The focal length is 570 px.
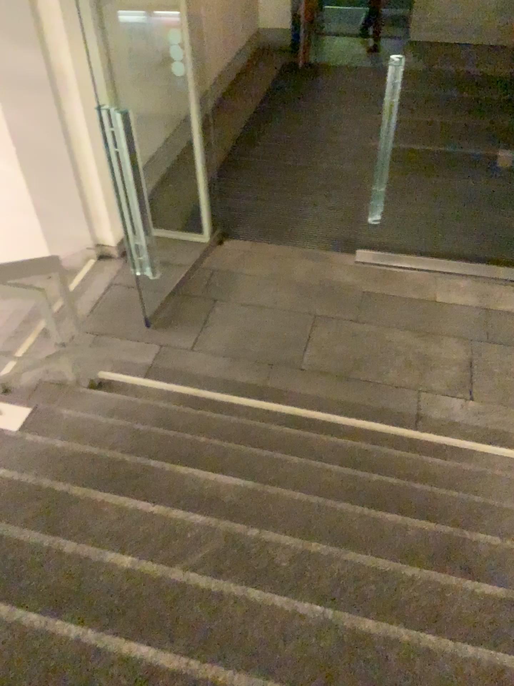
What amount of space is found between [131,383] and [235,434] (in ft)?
2.92

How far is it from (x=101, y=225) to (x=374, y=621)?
374 centimetres

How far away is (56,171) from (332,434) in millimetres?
2845

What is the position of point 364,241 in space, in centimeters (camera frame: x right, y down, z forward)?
(92, -80, 484)

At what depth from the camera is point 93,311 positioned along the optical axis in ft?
14.1

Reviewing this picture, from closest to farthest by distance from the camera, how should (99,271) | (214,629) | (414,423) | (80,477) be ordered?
1. (214,629)
2. (80,477)
3. (414,423)
4. (99,271)

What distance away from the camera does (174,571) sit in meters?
1.86

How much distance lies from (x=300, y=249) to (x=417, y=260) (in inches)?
37.8

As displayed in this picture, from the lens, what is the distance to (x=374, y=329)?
160 inches

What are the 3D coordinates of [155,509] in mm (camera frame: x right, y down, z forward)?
(-395, 681, 2250)

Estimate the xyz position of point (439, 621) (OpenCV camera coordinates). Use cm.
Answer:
(59, 92, 183)

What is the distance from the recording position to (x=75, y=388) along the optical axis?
11.3 ft

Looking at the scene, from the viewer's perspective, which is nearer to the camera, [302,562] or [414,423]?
[302,562]

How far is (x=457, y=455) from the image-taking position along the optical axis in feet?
9.75

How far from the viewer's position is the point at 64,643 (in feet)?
5.10

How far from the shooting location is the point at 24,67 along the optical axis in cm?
379

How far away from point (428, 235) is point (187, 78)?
7.70 feet

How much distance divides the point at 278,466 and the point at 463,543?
0.87m

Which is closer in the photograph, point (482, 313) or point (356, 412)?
point (356, 412)

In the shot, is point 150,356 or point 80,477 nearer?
point 80,477

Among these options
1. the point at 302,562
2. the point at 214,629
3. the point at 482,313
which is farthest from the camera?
the point at 482,313

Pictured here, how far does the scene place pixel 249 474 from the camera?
2.61m

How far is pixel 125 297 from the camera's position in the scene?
440 centimetres
